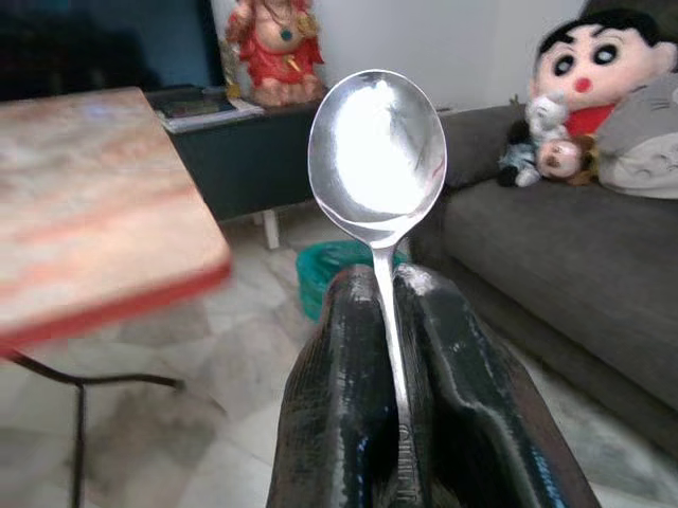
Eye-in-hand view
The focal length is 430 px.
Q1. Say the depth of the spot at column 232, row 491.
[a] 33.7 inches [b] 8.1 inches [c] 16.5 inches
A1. a

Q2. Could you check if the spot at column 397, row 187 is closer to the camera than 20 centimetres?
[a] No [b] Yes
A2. b

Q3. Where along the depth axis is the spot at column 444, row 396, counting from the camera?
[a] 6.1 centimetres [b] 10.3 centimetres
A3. a

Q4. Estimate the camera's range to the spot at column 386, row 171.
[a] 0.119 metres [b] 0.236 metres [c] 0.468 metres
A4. a

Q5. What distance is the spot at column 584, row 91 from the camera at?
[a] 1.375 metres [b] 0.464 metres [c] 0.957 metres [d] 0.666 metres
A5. c

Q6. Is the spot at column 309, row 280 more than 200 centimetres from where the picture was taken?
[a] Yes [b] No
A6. b

